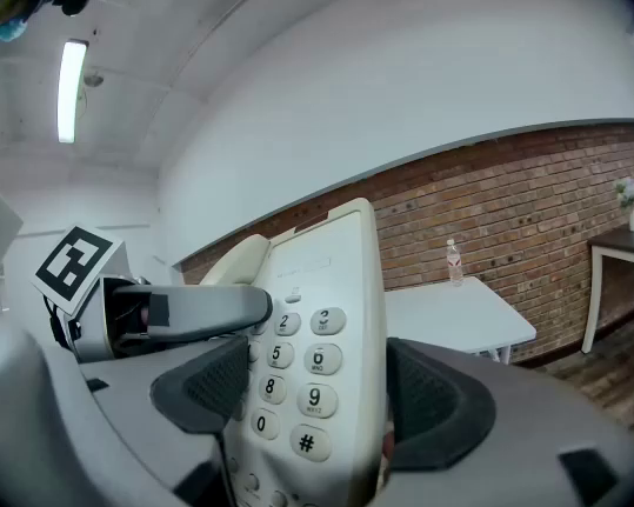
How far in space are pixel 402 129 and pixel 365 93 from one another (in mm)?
329

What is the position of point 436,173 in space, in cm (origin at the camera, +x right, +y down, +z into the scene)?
(66.0, -43.8, 82.5)

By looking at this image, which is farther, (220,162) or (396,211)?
(220,162)

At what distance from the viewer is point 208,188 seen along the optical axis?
1535 mm

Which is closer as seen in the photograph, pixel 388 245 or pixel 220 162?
pixel 388 245

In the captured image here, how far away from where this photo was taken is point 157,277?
7.113 ft

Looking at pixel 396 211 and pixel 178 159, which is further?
pixel 178 159

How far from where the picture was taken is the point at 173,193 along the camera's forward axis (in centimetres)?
197.6

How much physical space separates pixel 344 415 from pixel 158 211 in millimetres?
3567

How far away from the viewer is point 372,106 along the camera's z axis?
0.796 meters

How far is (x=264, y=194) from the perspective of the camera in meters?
1.207

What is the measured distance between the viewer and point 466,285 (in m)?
0.727

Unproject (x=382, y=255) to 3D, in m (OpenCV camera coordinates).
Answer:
(0.393, 0.014, 1.028)

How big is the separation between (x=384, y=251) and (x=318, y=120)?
0.900 meters

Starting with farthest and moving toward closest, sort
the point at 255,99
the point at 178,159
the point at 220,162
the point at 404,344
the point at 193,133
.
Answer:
the point at 178,159 → the point at 193,133 → the point at 220,162 → the point at 255,99 → the point at 404,344

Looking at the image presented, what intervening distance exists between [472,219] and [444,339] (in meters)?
0.688

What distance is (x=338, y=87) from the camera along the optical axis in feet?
2.809

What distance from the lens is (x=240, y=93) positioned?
4.008 feet

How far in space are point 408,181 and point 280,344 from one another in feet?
3.532

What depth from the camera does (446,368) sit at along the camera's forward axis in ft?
0.154

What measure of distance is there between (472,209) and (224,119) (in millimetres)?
2102

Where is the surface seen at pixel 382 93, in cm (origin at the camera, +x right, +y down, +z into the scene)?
(37.0, -88.4, 75.5)

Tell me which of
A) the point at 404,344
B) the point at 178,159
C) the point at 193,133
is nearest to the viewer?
the point at 404,344
